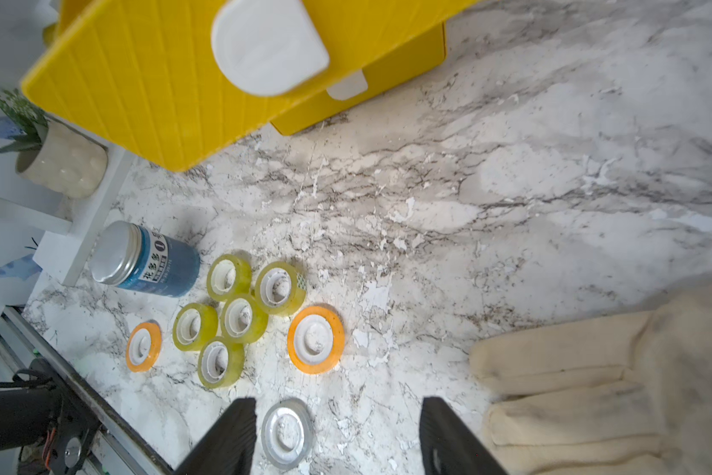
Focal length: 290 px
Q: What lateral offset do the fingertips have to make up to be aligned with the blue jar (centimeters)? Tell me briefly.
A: 19.0 centimeters to the left or so.
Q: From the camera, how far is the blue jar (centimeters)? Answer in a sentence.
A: The blue jar sits about 29.1 centimeters away.
